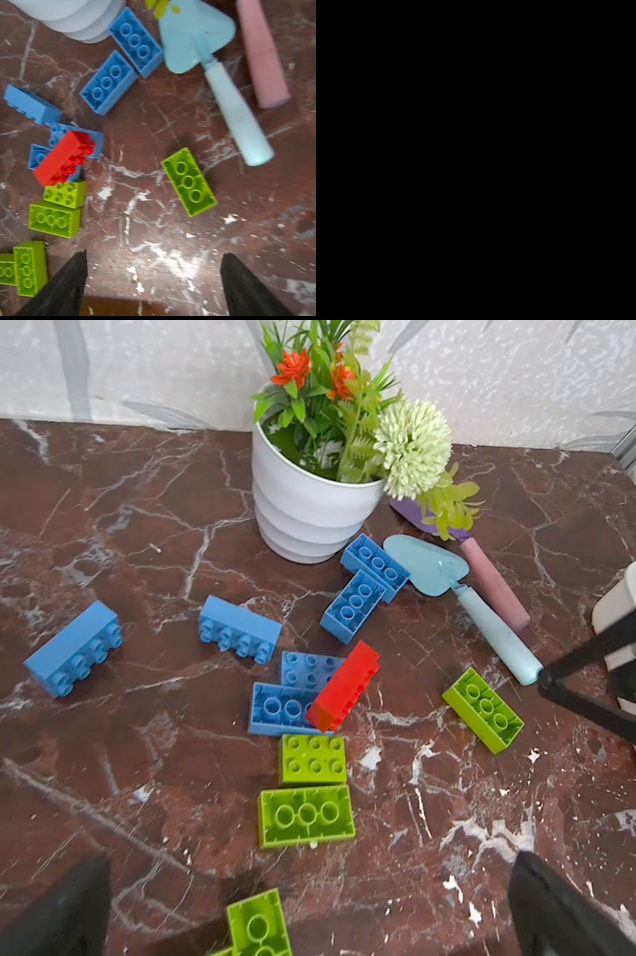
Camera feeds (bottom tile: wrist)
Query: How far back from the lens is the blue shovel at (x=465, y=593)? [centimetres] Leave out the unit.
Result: 43.8
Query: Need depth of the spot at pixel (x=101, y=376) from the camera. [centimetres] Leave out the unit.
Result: 44.2
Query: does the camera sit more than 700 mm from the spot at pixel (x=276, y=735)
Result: No
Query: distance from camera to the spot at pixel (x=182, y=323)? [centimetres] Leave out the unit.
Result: 42.2
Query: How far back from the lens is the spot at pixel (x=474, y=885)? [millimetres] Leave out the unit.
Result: 334
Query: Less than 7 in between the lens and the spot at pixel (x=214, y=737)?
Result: No
